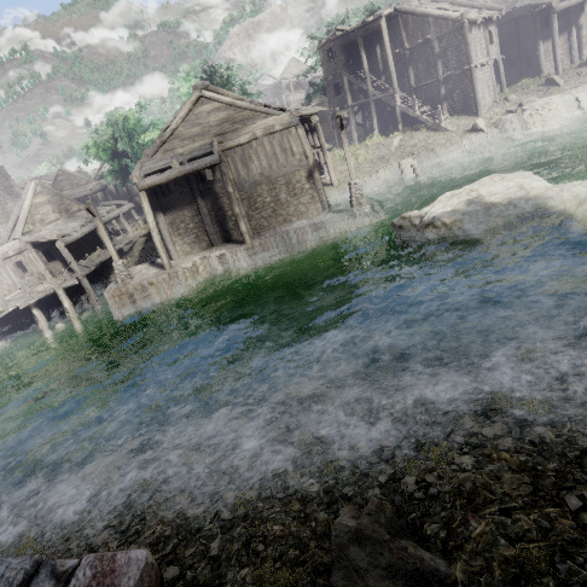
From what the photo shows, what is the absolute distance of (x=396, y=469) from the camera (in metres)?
6.08

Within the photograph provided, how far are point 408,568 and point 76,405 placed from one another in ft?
41.9

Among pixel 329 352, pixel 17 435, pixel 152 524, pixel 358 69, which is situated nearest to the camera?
pixel 152 524

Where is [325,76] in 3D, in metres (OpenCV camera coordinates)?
(2.86, -19.69, 34.26)

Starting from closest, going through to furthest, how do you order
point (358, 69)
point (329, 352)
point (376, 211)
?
point (329, 352), point (376, 211), point (358, 69)

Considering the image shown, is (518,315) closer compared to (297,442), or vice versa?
(297,442)

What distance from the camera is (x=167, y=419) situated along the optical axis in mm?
10461

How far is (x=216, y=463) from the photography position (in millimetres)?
7841

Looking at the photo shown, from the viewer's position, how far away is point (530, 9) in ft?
100

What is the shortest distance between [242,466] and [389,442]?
9.19ft

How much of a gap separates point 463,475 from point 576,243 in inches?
404

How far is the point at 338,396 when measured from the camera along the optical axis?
8411mm

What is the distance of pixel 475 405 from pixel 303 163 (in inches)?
728

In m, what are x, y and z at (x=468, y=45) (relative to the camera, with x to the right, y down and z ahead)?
(12.31, -17.62, 27.14)

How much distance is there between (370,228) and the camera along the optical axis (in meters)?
20.3

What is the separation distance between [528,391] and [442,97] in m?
29.6

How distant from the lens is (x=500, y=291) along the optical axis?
11.1 meters

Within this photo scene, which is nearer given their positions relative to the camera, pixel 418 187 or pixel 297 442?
pixel 297 442

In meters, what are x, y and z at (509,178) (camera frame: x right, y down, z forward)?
(8.62, -4.67, 15.71)

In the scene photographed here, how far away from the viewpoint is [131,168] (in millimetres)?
36992

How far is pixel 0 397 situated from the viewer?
16707 mm

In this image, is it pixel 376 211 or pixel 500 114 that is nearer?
pixel 376 211

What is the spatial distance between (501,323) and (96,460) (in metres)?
10.6
